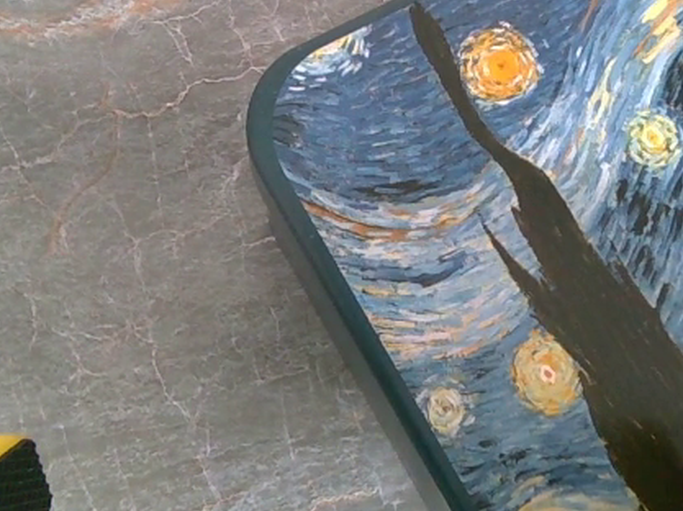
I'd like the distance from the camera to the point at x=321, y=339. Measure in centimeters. 16.5 centimeters
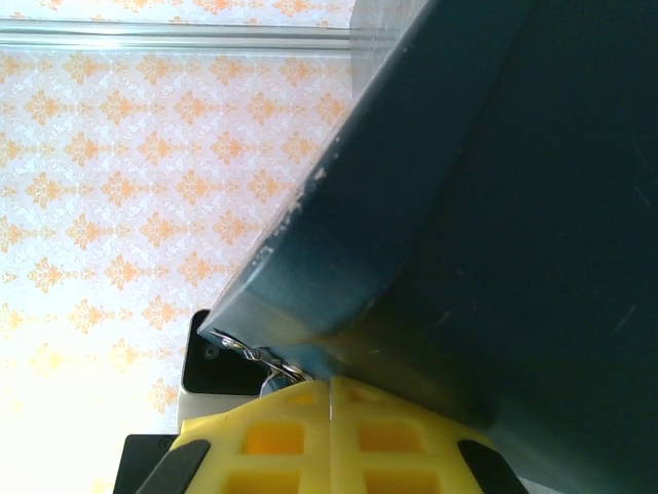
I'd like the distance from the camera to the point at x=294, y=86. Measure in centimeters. 72.6 centimeters
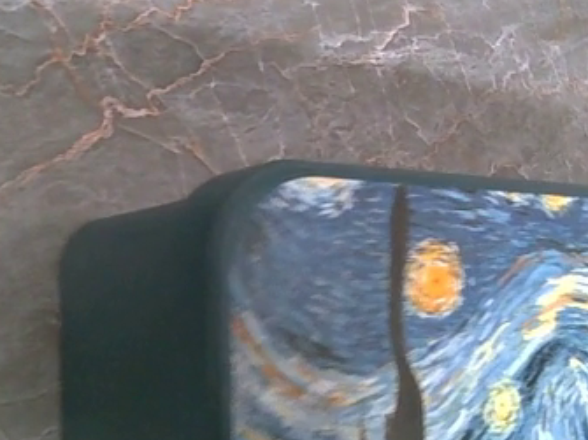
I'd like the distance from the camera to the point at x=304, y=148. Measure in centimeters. 19.4 centimeters
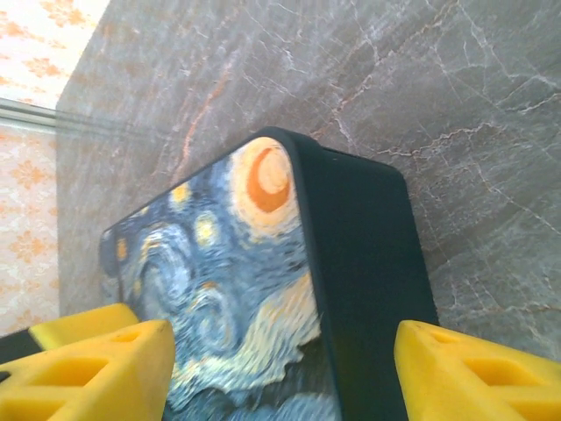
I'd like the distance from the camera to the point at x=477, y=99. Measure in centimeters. 13.4 centimeters
